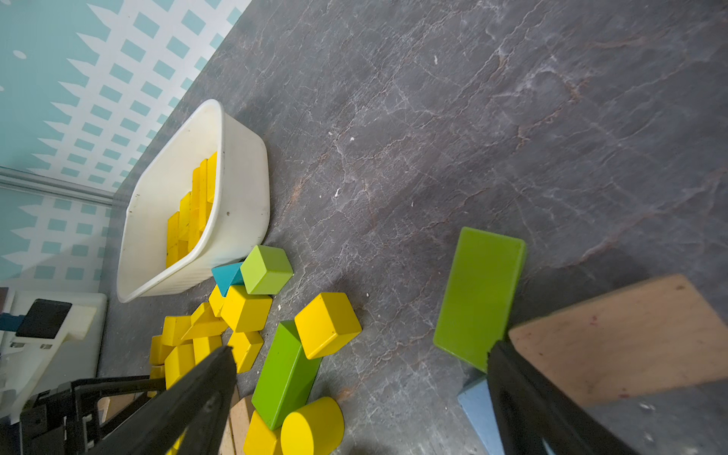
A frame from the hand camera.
> Estimate the camera's range to the green block at (489, 259).
12.1 centimetres
> How far apart sideways are the gripper tips and the green block at (489, 259), and in what direction?
6.1 centimetres right
> Would the hand remain short of the cylinder at (312, 432) following a 1 centimetre forward move along its axis? Answer yes or no.
yes
